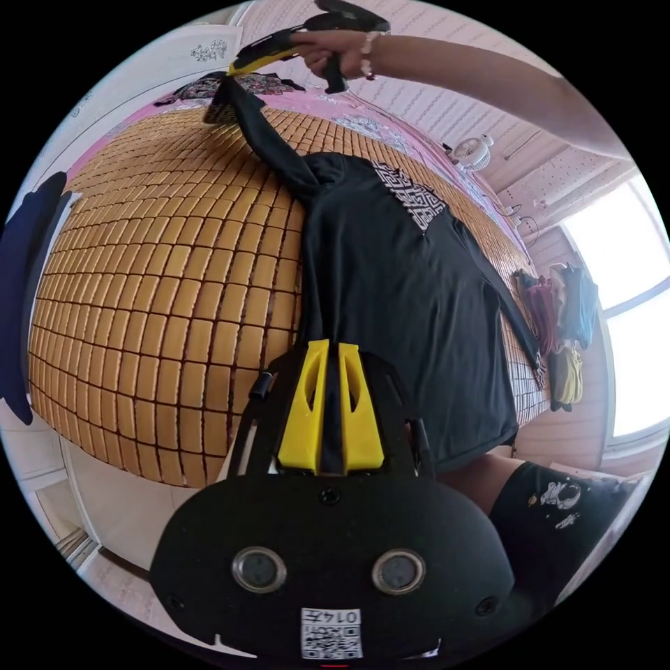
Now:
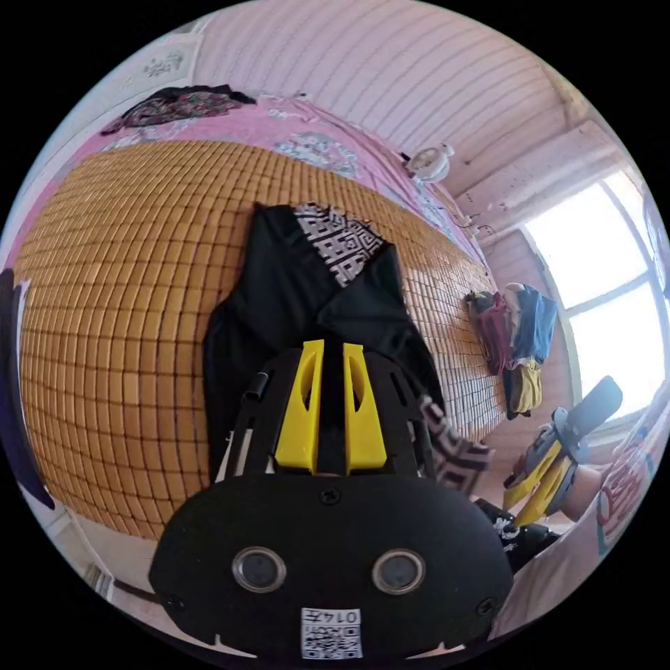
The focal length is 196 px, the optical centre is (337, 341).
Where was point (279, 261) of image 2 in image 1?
[360, 192]
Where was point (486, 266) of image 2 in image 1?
[528, 256]
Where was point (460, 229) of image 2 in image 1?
[503, 218]
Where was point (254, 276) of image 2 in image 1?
[341, 195]
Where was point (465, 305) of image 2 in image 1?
[513, 279]
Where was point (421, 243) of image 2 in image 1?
[470, 215]
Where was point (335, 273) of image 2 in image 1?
[409, 214]
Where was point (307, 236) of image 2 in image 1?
[385, 183]
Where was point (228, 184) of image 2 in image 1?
[302, 136]
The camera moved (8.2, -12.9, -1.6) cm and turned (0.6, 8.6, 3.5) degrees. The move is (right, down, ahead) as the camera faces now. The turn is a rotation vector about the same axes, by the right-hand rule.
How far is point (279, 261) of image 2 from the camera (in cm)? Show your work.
Match in image 1: (360, 192)
Lens distortion: too large to triangulate
Depth: about 31.5 cm
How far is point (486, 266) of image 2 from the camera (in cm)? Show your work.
Match in image 1: (528, 256)
Lens distortion: too large to triangulate
Depth: about 111.9 cm
